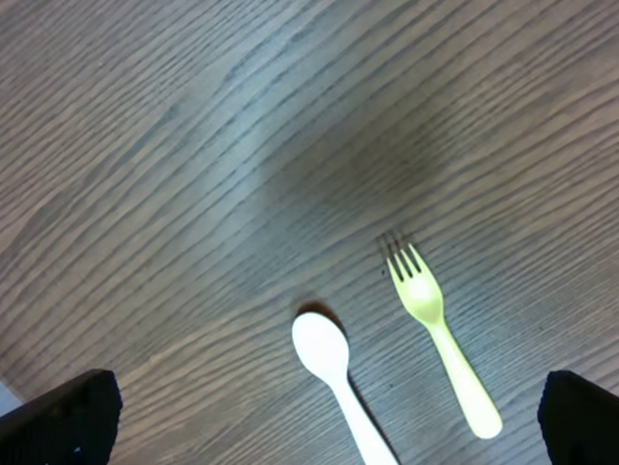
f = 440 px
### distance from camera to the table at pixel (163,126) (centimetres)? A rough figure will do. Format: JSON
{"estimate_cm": 26}

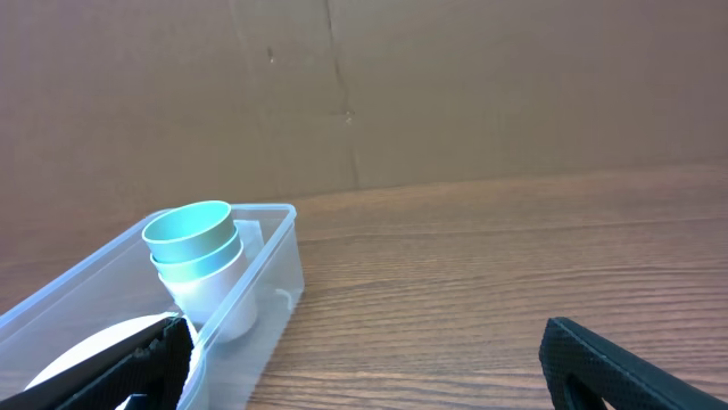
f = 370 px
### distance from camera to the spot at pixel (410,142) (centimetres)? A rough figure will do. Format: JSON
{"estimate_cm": 59}

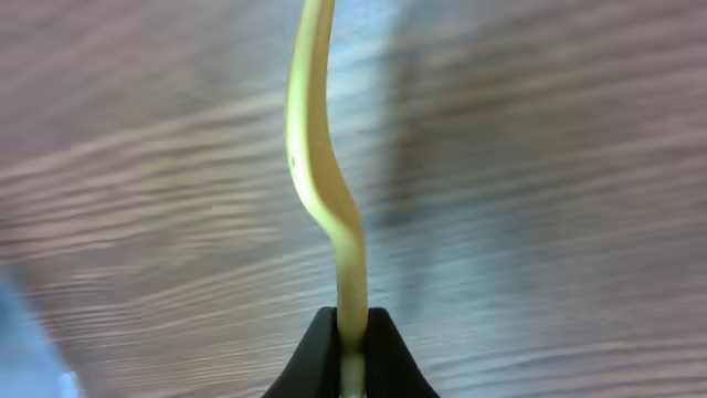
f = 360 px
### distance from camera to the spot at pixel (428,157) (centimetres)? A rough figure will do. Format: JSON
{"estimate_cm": 15}

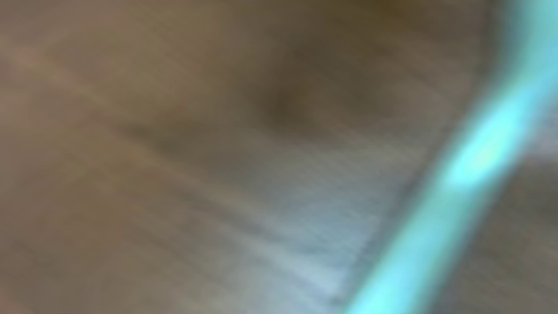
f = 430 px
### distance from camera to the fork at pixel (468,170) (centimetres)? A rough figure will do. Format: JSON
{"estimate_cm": 12}

